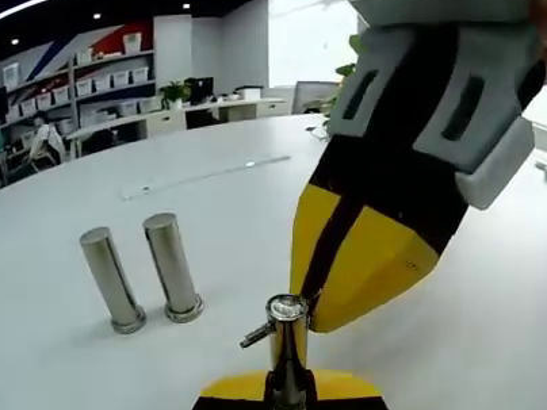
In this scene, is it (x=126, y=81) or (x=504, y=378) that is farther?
(x=126, y=81)

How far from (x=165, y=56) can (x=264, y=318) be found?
18.203ft

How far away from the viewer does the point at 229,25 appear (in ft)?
15.771

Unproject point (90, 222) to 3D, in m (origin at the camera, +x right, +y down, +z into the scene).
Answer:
(-0.231, 0.014, 0.310)

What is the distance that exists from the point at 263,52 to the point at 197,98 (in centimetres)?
156.5

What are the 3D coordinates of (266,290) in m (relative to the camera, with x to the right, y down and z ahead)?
(-0.005, 0.058, 0.189)

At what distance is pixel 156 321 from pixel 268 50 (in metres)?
4.670

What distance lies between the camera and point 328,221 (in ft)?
0.313

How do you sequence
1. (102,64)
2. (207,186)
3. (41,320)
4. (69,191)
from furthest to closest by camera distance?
(102,64) > (69,191) > (207,186) > (41,320)

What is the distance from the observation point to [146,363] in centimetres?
13.1

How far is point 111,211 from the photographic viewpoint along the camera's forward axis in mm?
334

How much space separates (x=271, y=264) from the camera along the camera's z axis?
21.7 centimetres

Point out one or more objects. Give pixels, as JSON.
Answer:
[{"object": "thin cotter pin", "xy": [253, 336]}]

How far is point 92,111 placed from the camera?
13.088 ft

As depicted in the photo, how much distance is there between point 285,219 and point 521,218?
1.071 ft

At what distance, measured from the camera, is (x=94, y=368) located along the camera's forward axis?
0.123 meters

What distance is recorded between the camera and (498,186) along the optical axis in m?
0.065
